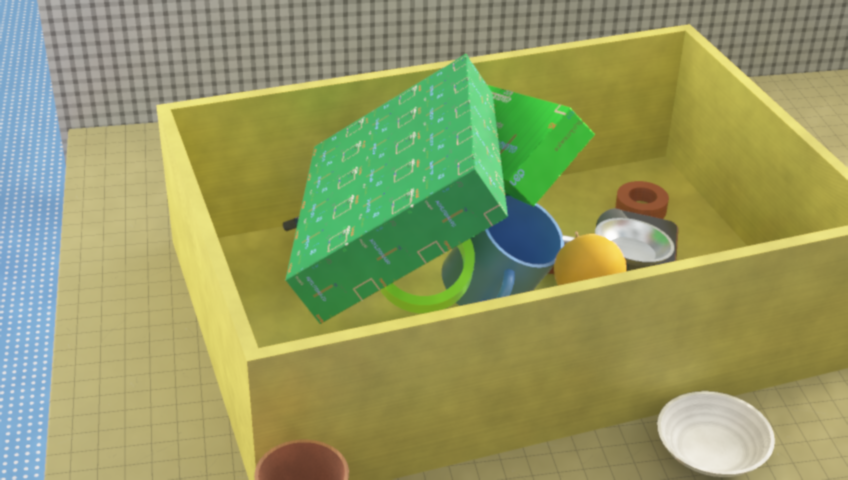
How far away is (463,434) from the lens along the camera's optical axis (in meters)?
1.11

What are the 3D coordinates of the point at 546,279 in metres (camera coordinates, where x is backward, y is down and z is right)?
(-1.342, 0.041, 0.128)

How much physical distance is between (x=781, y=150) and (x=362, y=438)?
1.753ft

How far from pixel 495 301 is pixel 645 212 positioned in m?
0.42

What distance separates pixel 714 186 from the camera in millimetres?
1440

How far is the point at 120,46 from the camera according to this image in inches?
59.58

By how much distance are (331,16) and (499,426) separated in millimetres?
624

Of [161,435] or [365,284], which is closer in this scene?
[365,284]

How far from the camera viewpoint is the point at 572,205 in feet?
4.76

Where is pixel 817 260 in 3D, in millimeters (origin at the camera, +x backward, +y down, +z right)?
(-1138, 18, 348)

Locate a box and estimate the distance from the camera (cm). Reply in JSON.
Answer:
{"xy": [398, 190], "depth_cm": 108.3}

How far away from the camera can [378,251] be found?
3.467ft

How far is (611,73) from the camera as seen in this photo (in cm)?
143.8

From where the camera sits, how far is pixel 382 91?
53.18 inches

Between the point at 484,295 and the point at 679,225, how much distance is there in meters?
0.32

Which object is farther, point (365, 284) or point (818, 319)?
point (818, 319)

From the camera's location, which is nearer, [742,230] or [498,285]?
[498,285]

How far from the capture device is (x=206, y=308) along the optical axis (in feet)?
3.90
